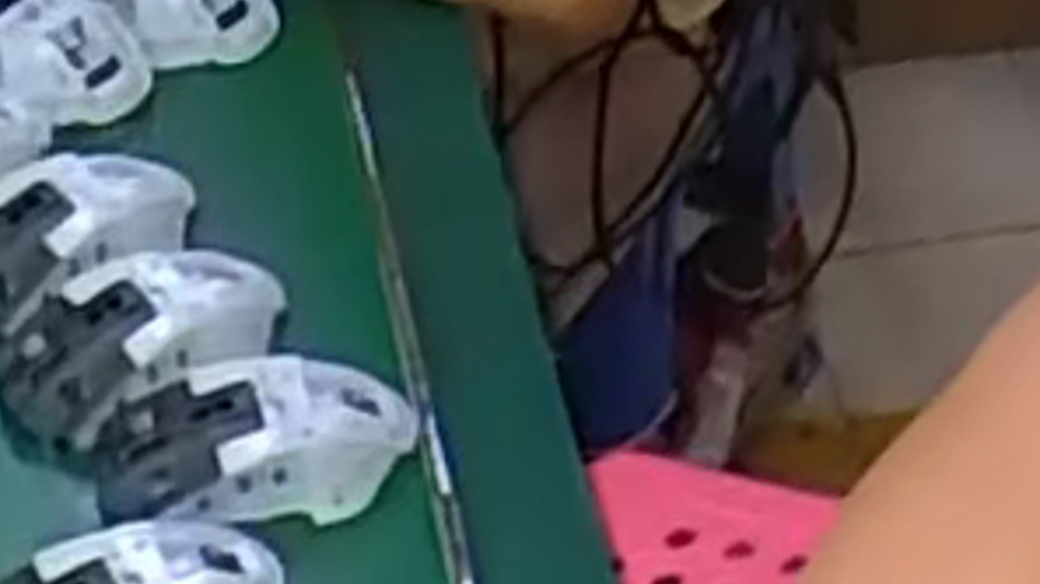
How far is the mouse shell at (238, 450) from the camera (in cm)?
79.2
